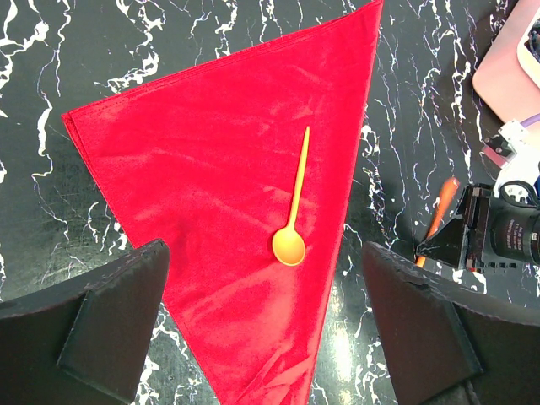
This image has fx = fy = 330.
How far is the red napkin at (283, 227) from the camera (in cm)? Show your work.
Actual size ≈ 34.4 cm
Opposite edges: (222, 59), (321, 331)
Size in the image = √((321 - 222)² + (331 - 59)²) = 289 px
Depth = focal length × actual size / size in the image = 330 × 34.4 / 289 = 39.3 cm
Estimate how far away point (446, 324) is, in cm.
8.0
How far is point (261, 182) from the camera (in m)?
0.387
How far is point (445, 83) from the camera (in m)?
0.522
